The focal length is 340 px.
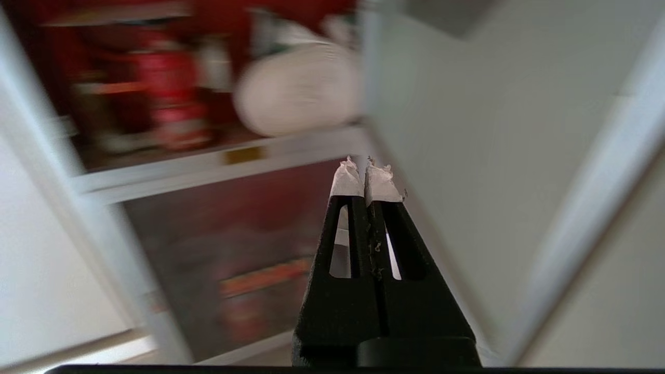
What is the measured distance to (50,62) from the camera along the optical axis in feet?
1.975

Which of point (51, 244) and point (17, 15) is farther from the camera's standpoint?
point (51, 244)

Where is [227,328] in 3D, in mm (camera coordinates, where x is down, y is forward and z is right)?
(446, 1074, -344)

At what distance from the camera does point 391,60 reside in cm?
60.7

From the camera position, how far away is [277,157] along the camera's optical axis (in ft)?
2.567

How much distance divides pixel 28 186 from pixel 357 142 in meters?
0.829

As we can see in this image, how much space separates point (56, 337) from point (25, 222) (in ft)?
1.613

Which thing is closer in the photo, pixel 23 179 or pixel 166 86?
pixel 166 86

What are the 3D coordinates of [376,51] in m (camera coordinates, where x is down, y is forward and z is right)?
(-0.274, 0.673, 0.083)

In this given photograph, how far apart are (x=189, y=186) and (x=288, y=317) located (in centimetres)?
61.8

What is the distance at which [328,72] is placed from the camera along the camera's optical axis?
0.738m

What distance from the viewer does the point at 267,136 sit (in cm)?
78.1

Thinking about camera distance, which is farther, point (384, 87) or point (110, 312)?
point (110, 312)

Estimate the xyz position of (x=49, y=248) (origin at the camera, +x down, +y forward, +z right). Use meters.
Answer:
(0.170, 0.944, -0.809)

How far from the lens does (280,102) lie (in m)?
0.750

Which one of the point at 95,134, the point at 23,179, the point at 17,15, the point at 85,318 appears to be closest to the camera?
the point at 17,15

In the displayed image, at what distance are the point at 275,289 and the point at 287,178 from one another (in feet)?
1.332

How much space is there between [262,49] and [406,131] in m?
0.342

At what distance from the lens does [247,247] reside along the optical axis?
0.908 meters

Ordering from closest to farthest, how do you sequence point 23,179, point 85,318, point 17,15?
1. point 17,15
2. point 23,179
3. point 85,318

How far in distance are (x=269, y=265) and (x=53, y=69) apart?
660 mm

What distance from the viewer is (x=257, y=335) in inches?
45.21

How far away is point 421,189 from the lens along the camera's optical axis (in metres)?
0.570
